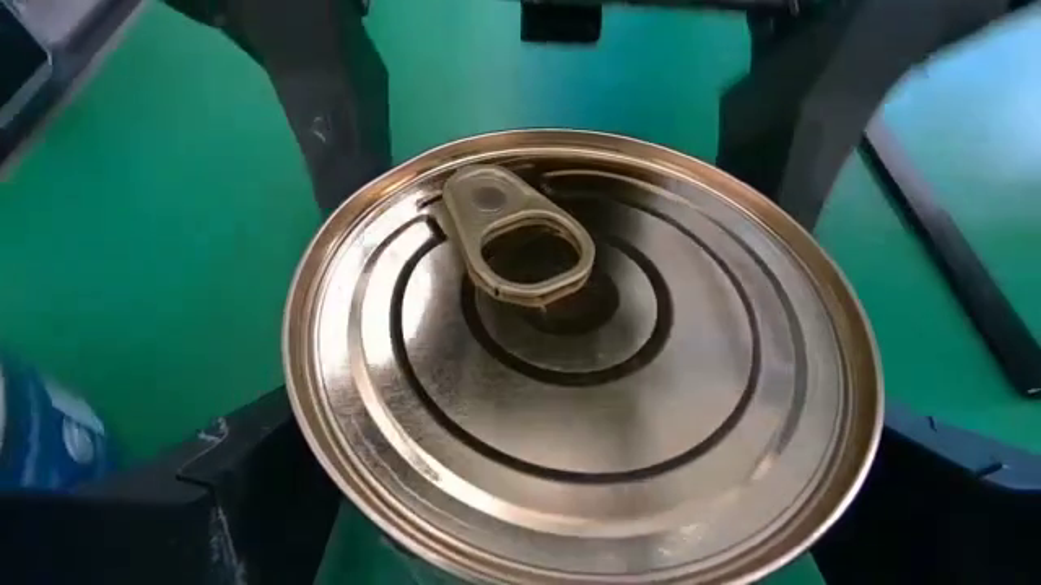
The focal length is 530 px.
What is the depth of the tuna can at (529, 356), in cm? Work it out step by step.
Physical size ≈ 8.8 cm
Endpoints: (283, 356), (877, 356)
Size in pixels = 877 - 283 = 594 px
Depth = focal length * physical size / size in pixels = 530 * 8.8 / 594 = 7.9 cm
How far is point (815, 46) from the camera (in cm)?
11.1
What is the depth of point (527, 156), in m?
0.101
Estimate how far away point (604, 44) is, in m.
0.221
